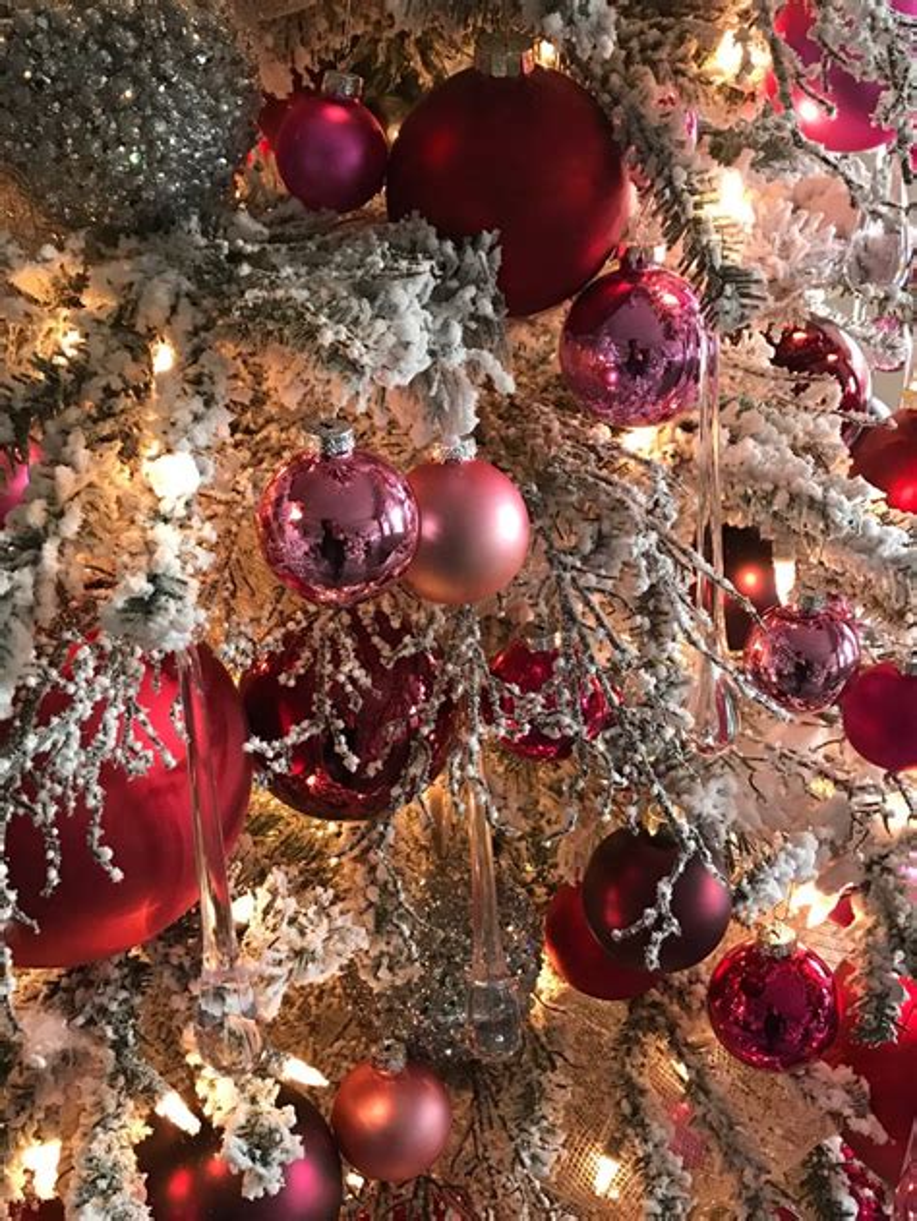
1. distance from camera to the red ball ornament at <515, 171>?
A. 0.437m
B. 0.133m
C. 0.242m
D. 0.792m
D. 0.792m
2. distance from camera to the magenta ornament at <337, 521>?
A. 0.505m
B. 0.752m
B. 0.752m
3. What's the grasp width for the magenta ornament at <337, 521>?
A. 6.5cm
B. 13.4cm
A. 6.5cm
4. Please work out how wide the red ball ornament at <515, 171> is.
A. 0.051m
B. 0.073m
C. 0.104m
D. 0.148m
C. 0.104m
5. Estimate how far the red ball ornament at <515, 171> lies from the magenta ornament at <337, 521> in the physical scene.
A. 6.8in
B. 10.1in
A. 6.8in
